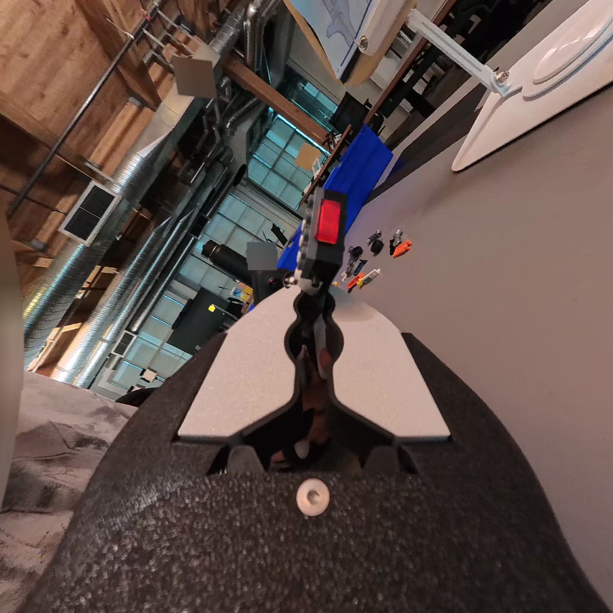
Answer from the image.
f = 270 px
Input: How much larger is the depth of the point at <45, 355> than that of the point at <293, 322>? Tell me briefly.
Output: The point at <45, 355> sits 433.0 cm further back.
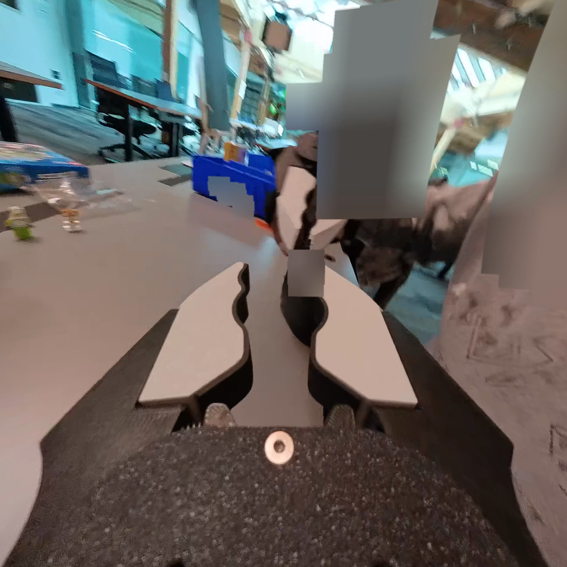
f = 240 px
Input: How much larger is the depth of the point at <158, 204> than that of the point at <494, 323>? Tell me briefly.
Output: The point at <158, 204> sits 35.6 cm further back.
